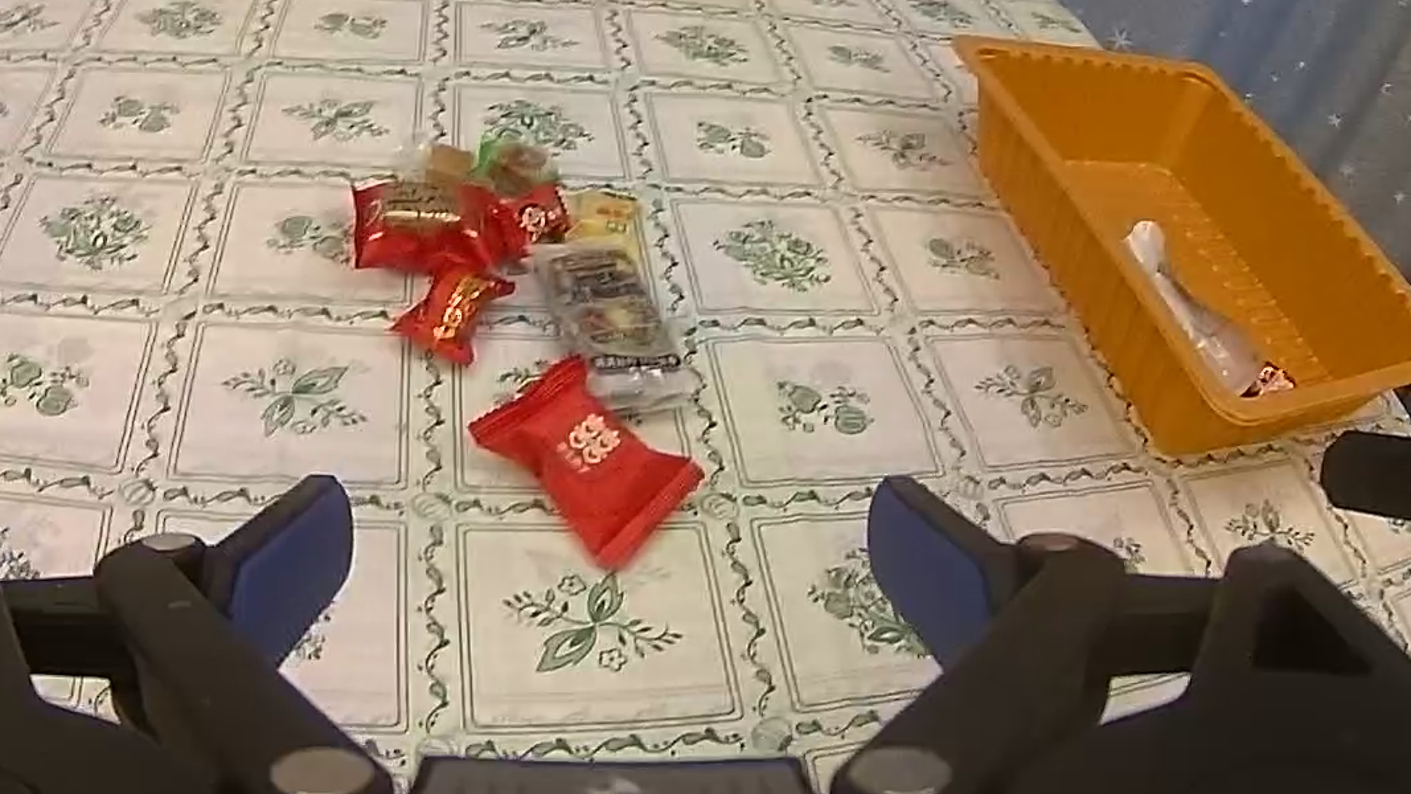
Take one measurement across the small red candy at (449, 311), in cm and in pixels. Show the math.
Actual span: about 3.7 cm
Edge pixels: (427, 350), (474, 269)
Apparent span = sqrt((474 - 427)^2 + (350 - 269)^2) = 94 px
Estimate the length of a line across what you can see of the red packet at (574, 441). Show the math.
Actual span: about 6.4 cm
Edge pixels: (523, 390), (657, 523)
Apparent span = sqrt((657 - 523)^2 + (523 - 390)^2) = 189 px
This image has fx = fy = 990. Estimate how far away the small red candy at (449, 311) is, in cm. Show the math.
Distance = focal length * actual span / apparent span = 990 * 3.7 / 94 = 39.0 cm
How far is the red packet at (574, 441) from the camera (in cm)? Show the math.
Distance = focal length * actual span / apparent span = 990 * 6.4 / 189 = 33.5 cm
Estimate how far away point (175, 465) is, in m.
0.32
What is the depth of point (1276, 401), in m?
0.33
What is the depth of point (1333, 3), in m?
0.96
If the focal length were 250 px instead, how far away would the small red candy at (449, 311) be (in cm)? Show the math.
Distance = focal length * actual span / apparent span = 250 * 3.7 / 94 = 9.8 cm
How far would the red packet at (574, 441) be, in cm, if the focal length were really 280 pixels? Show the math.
Distance = focal length * actual span / apparent span = 280 * 6.4 / 189 = 9.5 cm
